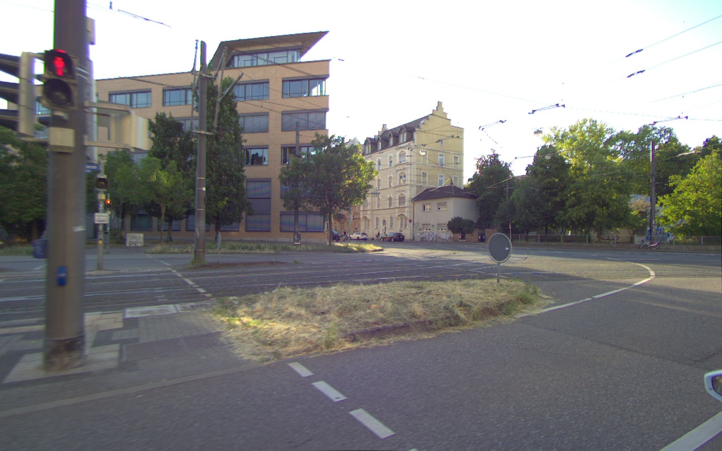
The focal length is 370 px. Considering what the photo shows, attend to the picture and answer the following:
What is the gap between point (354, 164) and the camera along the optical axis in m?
31.1

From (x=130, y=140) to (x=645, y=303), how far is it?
29.5 feet

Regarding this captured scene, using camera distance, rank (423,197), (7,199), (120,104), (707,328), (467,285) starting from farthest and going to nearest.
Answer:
(423,197), (7,199), (467,285), (707,328), (120,104)

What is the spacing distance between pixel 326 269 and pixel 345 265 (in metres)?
1.69

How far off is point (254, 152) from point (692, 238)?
4780 centimetres

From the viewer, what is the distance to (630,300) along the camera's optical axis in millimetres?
7407

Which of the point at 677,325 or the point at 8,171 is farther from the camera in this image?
the point at 8,171

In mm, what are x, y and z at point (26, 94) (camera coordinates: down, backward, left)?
(-1336, -3857, 3517)

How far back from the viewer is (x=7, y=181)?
28288 mm

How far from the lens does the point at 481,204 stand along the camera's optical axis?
52.8 metres

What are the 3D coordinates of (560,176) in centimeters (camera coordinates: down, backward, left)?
(-560, -4164, -2212)

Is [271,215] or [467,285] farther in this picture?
[271,215]

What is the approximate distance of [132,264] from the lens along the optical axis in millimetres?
13886

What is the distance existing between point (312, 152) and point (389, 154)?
37.5m

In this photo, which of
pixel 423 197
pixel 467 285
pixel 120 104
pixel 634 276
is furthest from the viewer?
pixel 423 197

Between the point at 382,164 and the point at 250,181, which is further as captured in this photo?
the point at 382,164

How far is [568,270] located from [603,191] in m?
30.6

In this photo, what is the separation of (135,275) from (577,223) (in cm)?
4202

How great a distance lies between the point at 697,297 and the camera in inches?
309

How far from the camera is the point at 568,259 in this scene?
16529 millimetres

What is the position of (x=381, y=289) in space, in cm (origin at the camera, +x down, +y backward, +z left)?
(111, -703, -33)

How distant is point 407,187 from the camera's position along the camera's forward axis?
61.7m

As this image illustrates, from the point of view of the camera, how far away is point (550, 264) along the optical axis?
14.3 metres
